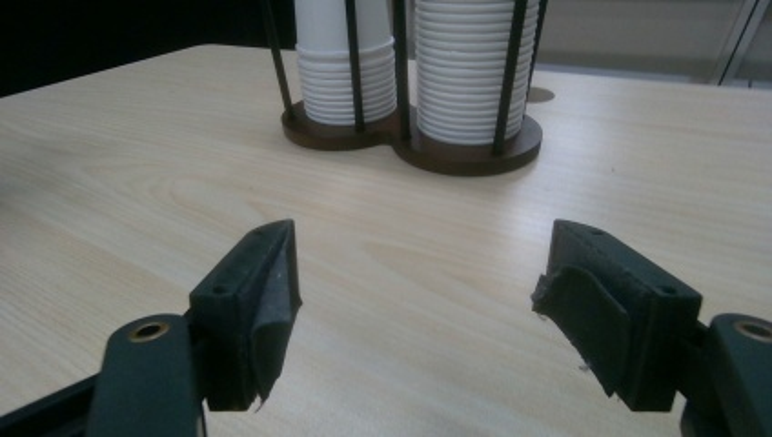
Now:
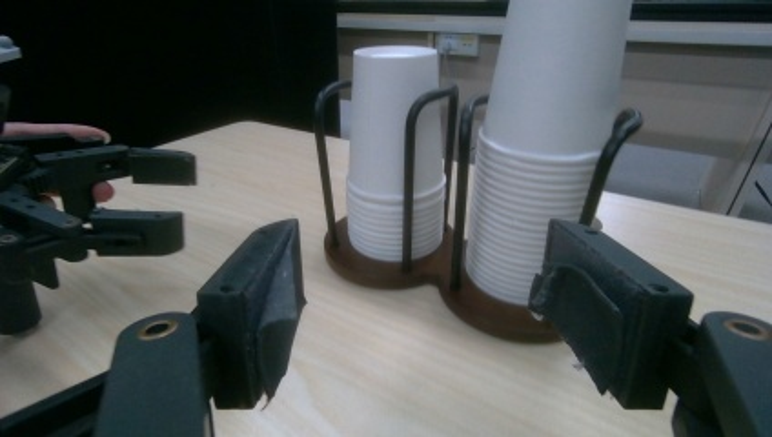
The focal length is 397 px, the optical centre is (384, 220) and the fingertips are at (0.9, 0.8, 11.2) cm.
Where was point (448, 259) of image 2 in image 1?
[397, 116]
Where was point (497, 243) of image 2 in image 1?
[441, 81]
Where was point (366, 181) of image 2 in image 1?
[312, 39]
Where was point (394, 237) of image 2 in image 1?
[344, 98]
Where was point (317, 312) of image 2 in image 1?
[276, 170]
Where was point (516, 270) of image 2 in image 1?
[460, 107]
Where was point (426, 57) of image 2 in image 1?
out of view
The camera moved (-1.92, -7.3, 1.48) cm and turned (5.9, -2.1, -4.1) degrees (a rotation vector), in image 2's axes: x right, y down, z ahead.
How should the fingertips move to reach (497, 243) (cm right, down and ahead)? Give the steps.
Match in image 1: (441, 81)
Lens distortion: small
Corrected for the turn = (441, 81) rotated by (-5.9, 2.1, 4.1) degrees = (462, 129)
Parallax in y = 129 − 243 = -114 px
Pixels from centre = 129 − 220 = -91 px
Depth = (focal length × move down − pixels from centre × move ahead) / parallax = (397 × (-7.3) − (-91) × 1.48) / (-114) = (-2898.1 − (-134.68)) / (-114) = -2763.42 / (-114) = 24.2 cm
Right of the camera = (x − centre x) × depth / focal length = (497 − 384) × 24.2 / 397 = 6.9 cm
Down from the camera = (y − centre y) × depth / focal length = (243 − 220) × 24.2 / 397 = 1.4 cm
Offset = (right, down, depth) − fingertips = (6.9, 1.4, 24.2) − (0.9, 0.8, 11.2) = (6.0, 0.6, 13.0) cm
Would the fingertips close on that exact spot? no
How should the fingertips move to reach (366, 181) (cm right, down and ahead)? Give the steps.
Match in image 1: (312, 39)
Lens distortion: small
Corrected for the turn = (312, 39) rotated by (-5.9, 2.1, 4.1) degrees = (341, 83)
Parallax in y = 83 − 181 = -98 px
Pixels from centre = 83 − 220 = -137 px
Depth = (focal length × move down − pixels from centre × move ahead) / parallax = (397 × (-7.3) − (-137) × 1.48) / (-98) = (-2898.1 − (-202.76)) / (-98) = -2695.34 / (-98) = 27.5 cm
Right of the camera = (x − centre x) × depth / focal length = (366 − 384) × 27.5 / 397 = -1.2 cm
Down from the camera = (y − centre y) × depth / focal length = (181 − 220) × 27.5 / 397 = -2.7 cm
Offset = (right, down, depth) − fingertips = (-1.2, -2.7, 27.5) − (0.9, 0.8, 11.2) = (-2.1, -3.5, 16.3) cm
Would the fingertips close on that exact spot? no
